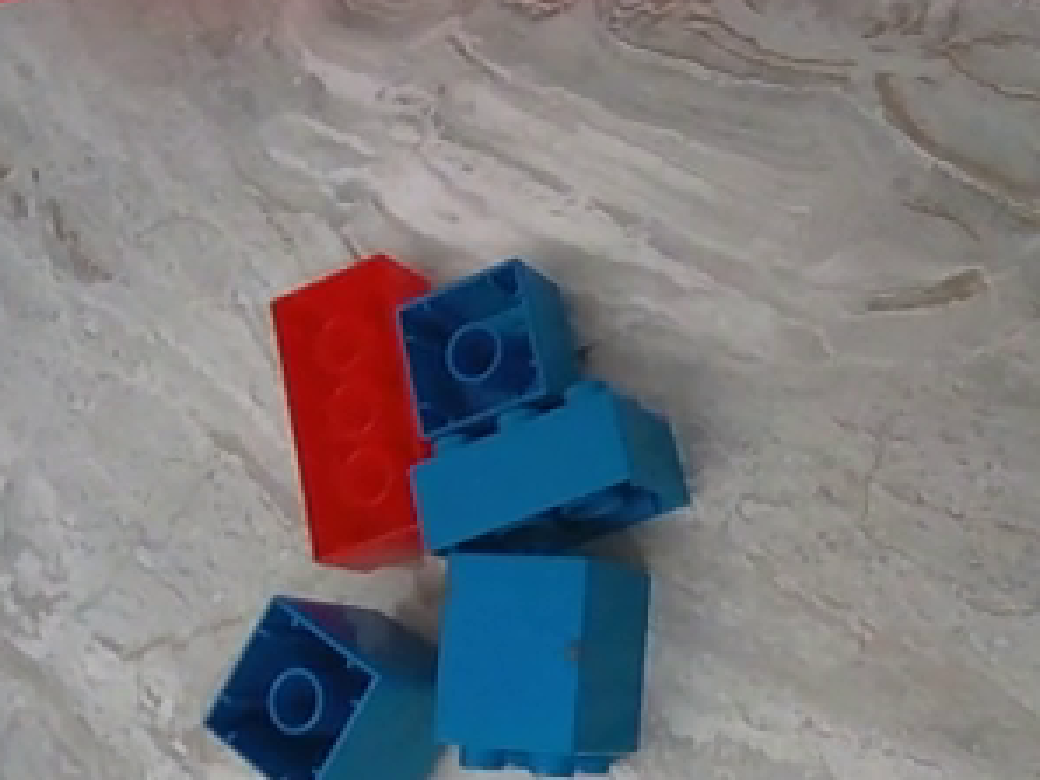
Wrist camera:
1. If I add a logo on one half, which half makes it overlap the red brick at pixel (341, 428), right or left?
Left.
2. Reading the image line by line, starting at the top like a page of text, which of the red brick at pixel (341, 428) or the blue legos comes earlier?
The red brick.
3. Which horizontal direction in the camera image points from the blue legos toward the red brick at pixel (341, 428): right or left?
Left.
